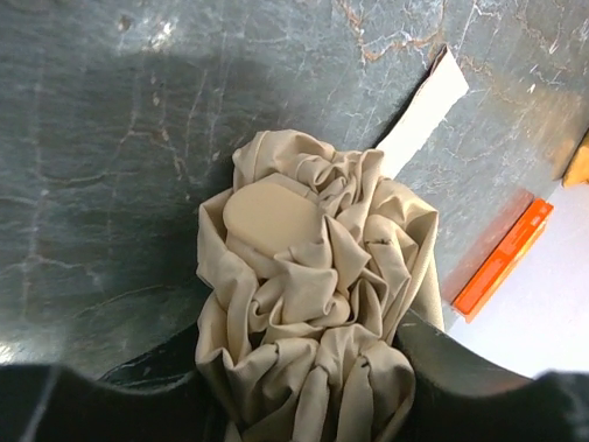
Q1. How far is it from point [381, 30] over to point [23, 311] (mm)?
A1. The distance is about 107 millimeters.

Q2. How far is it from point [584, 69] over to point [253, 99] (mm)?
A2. The distance is about 337 millimeters.

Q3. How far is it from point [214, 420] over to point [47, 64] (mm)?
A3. The distance is about 62 millimeters.

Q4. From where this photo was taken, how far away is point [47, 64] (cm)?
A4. 6.8 centimeters, roughly.

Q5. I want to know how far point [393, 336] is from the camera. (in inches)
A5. I'd estimate 3.7 inches.

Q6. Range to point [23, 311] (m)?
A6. Roughly 0.091 meters from the viewpoint.

